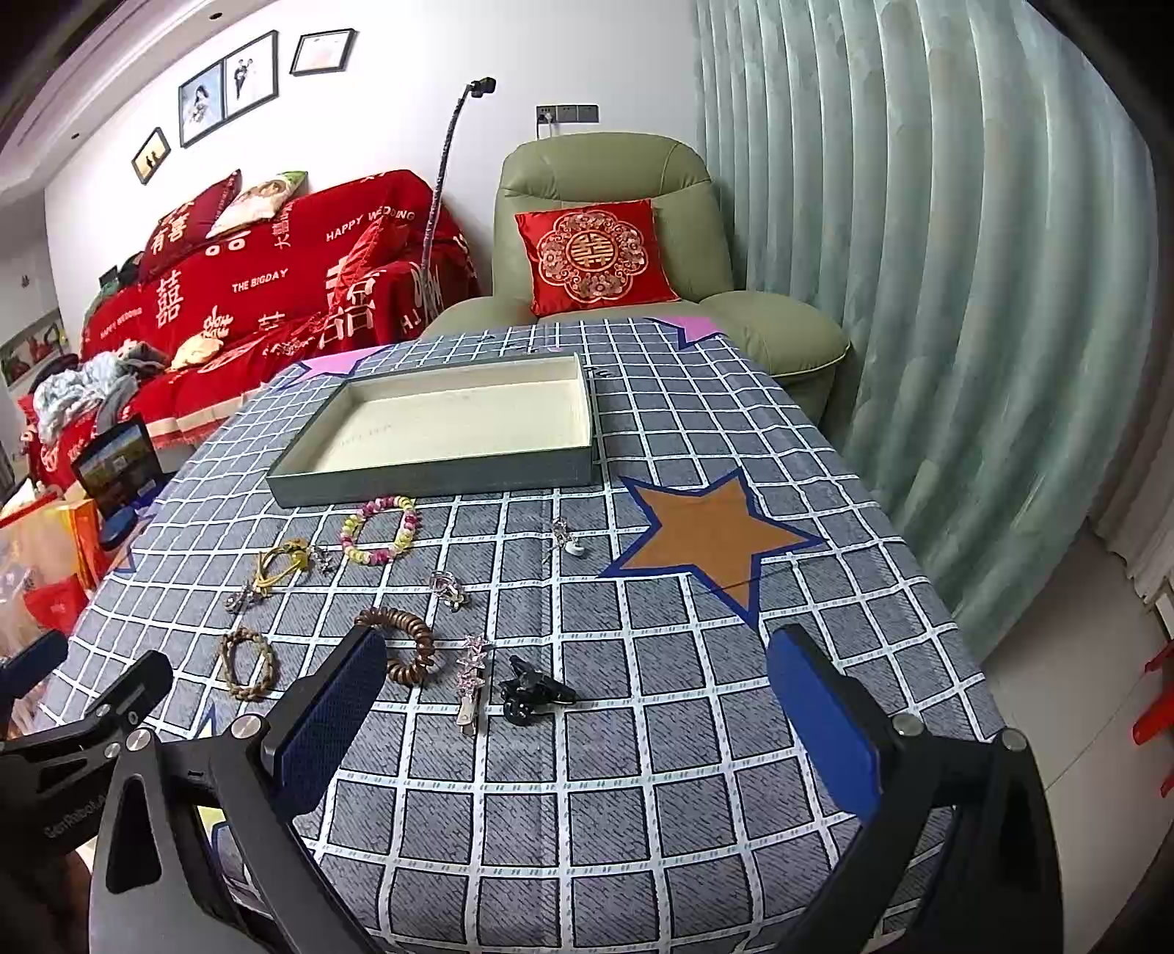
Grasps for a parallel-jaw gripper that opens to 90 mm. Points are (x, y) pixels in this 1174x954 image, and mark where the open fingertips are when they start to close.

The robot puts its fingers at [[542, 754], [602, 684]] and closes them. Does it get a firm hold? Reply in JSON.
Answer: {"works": false, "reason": "slips"}

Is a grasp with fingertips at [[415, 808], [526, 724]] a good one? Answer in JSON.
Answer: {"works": false, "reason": "misses"}

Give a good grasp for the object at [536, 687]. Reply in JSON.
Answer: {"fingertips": [[498, 732], [556, 664]]}

